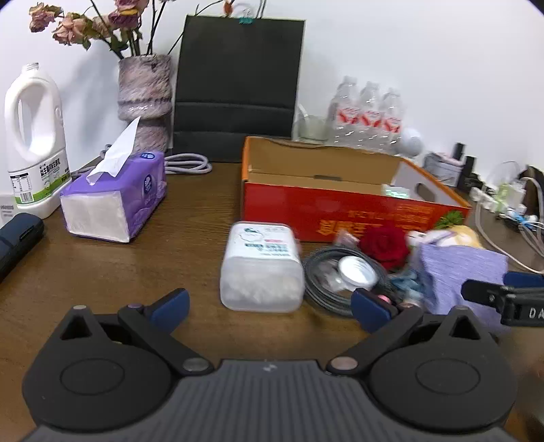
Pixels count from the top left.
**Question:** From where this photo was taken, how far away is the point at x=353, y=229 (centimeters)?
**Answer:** Roughly 29.0 cm.

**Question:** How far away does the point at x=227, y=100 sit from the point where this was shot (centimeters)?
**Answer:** Maybe 46.6 cm.

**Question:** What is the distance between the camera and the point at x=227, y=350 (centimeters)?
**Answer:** About 17.2 cm.

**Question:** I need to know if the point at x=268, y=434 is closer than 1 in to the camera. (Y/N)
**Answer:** N

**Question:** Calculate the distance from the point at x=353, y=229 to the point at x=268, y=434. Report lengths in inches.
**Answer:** Straight line: 10.8 in.

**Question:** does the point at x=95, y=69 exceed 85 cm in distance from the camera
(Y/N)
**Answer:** N

